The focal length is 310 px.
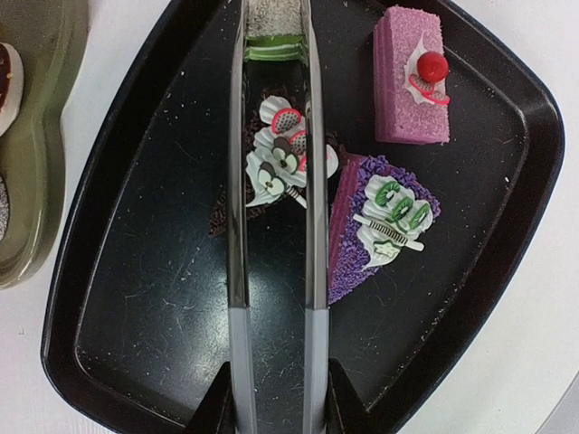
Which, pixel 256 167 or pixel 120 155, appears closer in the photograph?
pixel 256 167

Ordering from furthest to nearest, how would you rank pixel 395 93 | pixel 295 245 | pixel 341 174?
pixel 295 245, pixel 341 174, pixel 395 93

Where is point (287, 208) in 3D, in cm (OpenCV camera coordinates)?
(0.2, -0.5, 16.6)

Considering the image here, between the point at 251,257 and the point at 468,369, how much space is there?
7.35 inches

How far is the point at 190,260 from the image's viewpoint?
0.554 feet

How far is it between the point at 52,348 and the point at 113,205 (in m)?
0.111

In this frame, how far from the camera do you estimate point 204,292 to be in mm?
172

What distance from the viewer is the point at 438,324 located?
180 mm

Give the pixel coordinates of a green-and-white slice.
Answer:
[275, 36]

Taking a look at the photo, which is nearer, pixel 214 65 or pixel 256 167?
pixel 256 167

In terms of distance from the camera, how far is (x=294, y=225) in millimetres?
167

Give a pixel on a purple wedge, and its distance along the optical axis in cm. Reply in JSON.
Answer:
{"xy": [380, 221], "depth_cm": 13.1}

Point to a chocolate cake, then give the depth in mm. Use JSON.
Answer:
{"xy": [276, 167], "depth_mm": 127}

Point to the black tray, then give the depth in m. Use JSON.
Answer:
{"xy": [154, 298], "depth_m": 0.172}

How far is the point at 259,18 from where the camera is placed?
11.1 centimetres

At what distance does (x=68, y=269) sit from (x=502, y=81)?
28.4 centimetres

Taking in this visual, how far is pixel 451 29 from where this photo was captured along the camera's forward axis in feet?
0.451

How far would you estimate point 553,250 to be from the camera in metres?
0.178

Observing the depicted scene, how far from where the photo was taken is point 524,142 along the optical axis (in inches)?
6.37

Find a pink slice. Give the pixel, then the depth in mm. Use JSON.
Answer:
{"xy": [412, 77], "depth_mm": 120}

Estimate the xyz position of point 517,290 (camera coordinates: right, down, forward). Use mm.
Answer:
(174, 54, 182)

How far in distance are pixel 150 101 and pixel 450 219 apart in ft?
0.605
